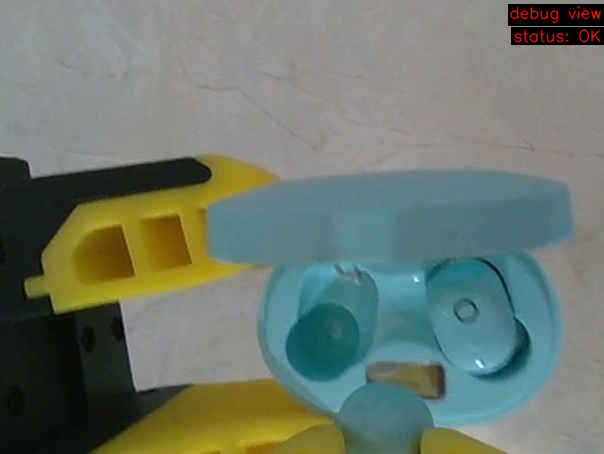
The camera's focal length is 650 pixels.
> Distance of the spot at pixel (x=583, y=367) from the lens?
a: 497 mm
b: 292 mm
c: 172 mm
b
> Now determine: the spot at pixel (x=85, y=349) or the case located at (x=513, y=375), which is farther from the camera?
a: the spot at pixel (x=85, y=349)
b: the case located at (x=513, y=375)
a
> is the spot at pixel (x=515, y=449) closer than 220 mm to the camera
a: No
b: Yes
a
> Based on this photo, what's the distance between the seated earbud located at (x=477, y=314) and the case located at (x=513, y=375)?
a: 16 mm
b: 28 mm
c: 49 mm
a
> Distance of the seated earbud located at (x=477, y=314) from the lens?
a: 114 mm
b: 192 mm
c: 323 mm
a
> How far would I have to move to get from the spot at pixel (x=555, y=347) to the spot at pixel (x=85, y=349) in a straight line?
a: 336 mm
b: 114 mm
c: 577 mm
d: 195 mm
b
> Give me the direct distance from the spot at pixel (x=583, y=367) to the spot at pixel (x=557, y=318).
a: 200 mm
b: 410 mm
a
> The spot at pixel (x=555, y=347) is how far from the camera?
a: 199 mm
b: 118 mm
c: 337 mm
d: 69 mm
b
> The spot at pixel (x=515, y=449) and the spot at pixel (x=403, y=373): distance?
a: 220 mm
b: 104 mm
a
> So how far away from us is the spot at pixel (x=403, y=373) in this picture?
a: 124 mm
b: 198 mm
a
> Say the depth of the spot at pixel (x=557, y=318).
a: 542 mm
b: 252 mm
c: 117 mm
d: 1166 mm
c
